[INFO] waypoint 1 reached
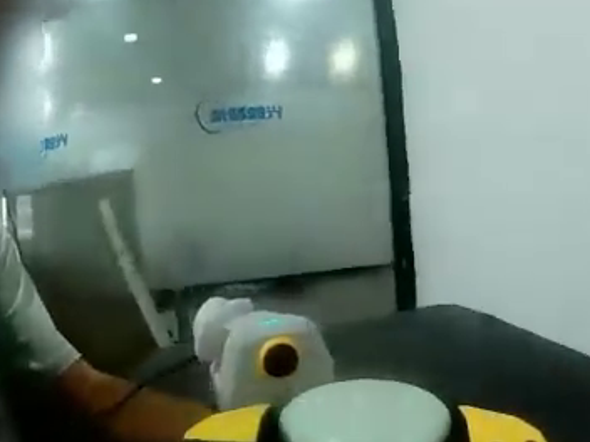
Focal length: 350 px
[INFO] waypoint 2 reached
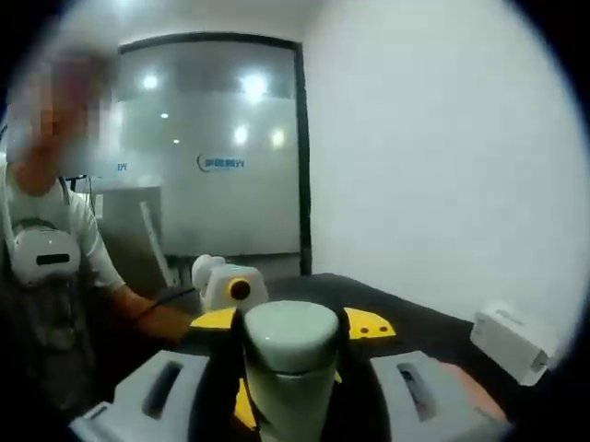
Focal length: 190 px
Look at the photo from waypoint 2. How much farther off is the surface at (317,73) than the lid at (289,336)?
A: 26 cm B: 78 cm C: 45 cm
B
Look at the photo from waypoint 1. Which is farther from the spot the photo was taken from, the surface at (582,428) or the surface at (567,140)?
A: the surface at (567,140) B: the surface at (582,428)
A
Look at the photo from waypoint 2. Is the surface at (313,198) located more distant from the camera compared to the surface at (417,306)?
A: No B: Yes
B
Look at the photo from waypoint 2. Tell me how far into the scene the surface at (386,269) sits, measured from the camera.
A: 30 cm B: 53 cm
B
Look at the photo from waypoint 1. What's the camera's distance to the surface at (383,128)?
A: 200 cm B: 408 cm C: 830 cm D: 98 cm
D
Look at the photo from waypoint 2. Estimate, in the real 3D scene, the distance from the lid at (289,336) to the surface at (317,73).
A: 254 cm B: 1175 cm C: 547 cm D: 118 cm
D
